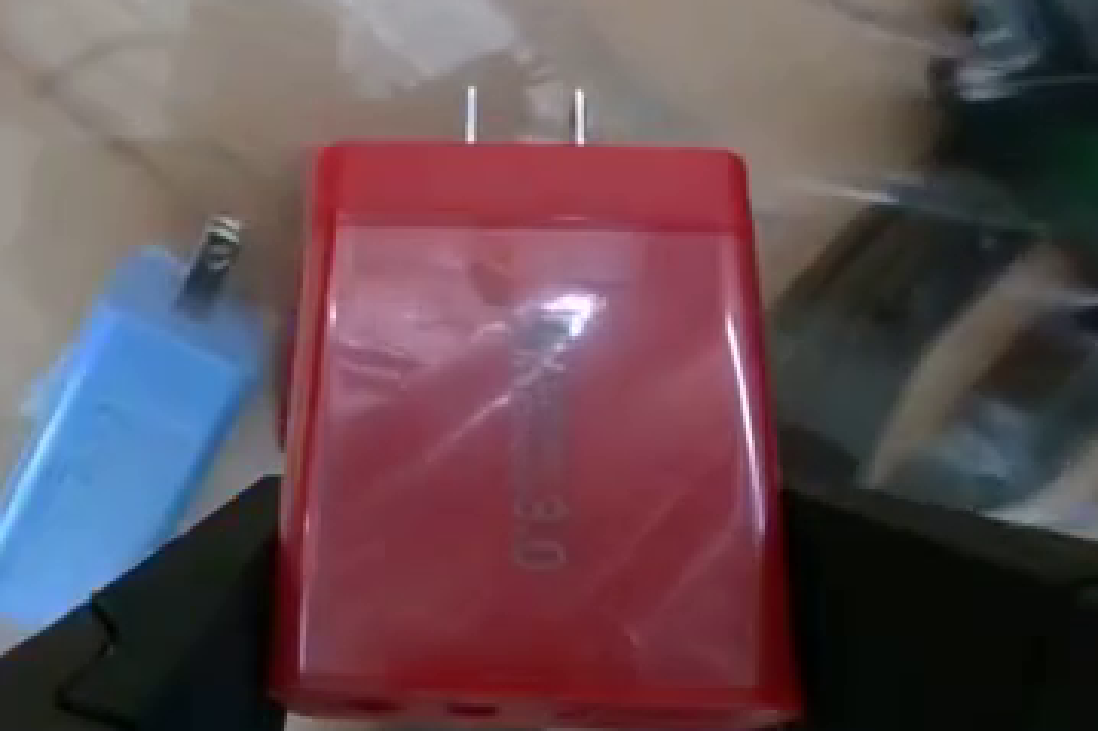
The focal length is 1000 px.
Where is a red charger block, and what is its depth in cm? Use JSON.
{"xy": [527, 478], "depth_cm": 8.9}
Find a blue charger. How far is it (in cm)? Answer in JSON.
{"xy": [105, 435], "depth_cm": 15.5}
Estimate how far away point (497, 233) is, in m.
0.097
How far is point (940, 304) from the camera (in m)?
0.213
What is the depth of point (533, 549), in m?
0.087
